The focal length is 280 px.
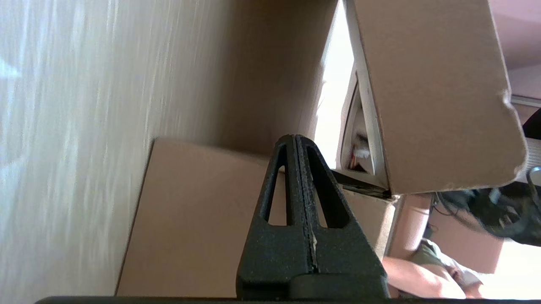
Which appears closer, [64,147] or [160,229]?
[64,147]

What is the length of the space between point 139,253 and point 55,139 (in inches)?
3.42

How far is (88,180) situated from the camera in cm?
13.8

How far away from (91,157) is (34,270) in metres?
0.056

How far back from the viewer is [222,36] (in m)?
0.215

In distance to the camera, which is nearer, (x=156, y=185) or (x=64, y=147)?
(x=64, y=147)

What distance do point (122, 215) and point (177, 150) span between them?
0.051 metres

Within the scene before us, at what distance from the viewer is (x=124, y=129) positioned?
0.152 meters

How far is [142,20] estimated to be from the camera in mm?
146

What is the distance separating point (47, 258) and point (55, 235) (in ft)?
0.035

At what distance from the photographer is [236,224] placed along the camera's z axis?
15.9 cm

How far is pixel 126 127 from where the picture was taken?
0.500 ft

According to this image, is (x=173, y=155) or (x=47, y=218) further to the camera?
(x=173, y=155)

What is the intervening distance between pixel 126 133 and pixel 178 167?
35 mm

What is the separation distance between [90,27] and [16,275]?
0.113m

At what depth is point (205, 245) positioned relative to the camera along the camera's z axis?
16.3 cm

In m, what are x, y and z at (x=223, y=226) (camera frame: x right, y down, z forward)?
(-0.027, 0.041, 0.161)

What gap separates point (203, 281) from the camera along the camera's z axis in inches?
6.36

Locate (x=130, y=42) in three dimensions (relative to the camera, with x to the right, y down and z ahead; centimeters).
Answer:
(-7.3, -5.9, 14.2)

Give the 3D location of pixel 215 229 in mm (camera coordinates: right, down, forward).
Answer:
(-32, 43, 162)

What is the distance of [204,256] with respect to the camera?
0.163 meters
